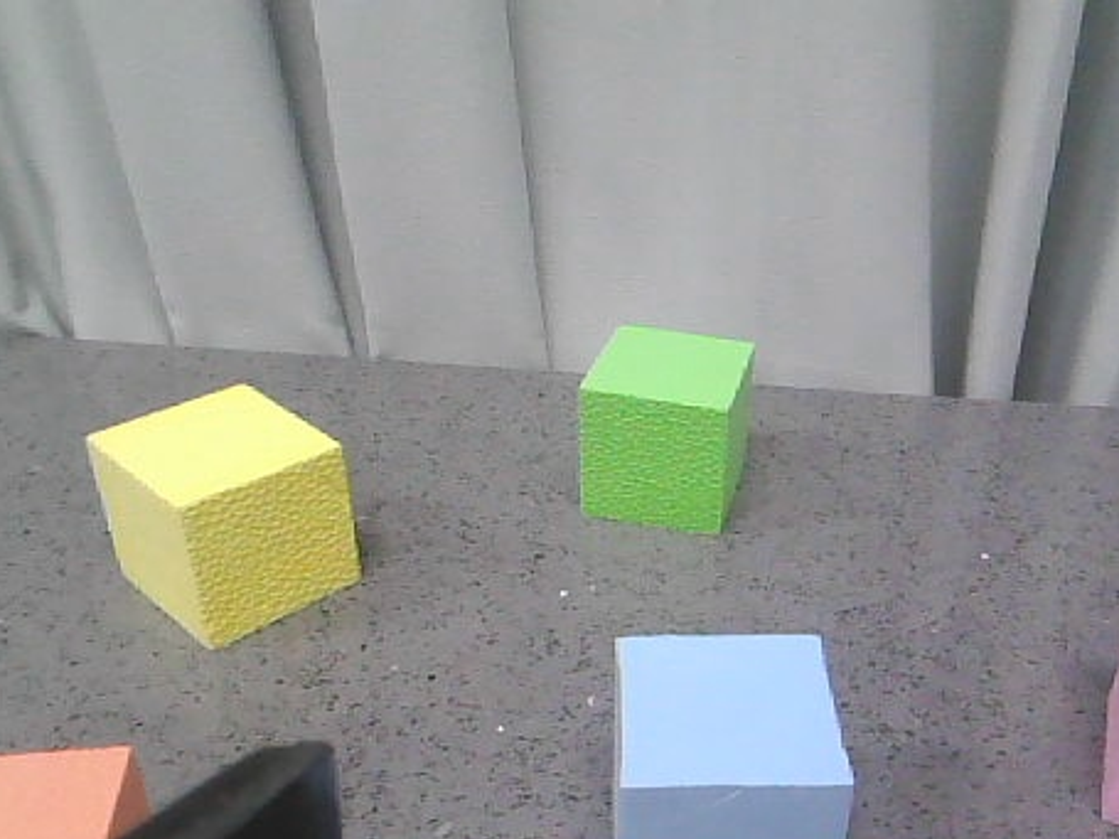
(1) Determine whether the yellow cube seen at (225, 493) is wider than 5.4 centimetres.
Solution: Yes
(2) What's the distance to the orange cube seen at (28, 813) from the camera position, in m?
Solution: 0.279 metres
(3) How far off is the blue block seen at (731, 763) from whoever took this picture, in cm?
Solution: 30.8 centimetres
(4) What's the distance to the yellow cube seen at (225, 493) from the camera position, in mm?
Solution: 396 millimetres
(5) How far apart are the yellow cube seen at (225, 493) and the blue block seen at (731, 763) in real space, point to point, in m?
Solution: 0.201 metres
